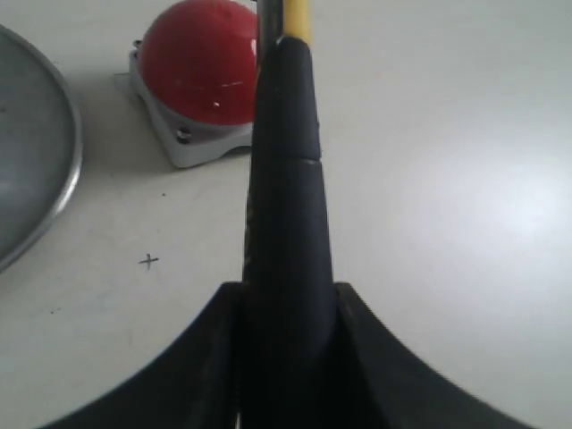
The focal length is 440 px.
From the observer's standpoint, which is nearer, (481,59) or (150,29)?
(150,29)

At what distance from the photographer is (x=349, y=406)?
84 mm

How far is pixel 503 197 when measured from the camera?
0.357 m

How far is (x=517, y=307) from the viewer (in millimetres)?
304

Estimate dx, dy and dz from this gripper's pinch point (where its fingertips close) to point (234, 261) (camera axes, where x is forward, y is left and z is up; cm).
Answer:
(13.8, 3.1, -0.7)

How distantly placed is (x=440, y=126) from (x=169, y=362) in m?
0.350

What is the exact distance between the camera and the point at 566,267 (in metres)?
0.338

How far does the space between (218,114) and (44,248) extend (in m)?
0.116

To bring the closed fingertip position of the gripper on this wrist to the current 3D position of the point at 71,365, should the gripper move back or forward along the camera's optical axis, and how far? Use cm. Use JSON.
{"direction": "forward", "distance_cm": 8.7}

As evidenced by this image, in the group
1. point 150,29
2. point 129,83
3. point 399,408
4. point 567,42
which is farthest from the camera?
point 567,42

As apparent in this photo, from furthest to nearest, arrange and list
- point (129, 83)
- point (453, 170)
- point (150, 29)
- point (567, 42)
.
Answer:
1. point (567, 42)
2. point (453, 170)
3. point (129, 83)
4. point (150, 29)

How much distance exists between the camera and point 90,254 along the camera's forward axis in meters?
0.235

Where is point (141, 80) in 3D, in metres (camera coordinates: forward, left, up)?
(0.274, 0.088, 0.070)

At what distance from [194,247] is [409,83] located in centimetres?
25.3

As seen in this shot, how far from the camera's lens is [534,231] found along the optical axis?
34.7cm

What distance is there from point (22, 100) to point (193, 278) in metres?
0.147

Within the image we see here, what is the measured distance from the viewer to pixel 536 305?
1.017 ft

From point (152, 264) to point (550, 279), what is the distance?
283mm

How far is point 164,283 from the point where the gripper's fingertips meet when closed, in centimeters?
13.7

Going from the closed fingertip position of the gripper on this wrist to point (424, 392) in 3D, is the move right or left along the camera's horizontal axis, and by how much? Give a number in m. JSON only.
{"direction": "right", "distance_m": 0.020}

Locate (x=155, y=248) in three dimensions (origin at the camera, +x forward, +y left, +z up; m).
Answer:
(0.247, 0.072, -0.031)

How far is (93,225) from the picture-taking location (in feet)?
0.798

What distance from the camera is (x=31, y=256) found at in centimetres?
22.5

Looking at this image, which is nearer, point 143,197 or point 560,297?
point 143,197

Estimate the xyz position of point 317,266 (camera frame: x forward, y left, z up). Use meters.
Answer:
(0.096, -0.007, -0.016)

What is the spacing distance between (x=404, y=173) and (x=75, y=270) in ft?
0.766

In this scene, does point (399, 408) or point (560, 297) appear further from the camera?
point (560, 297)
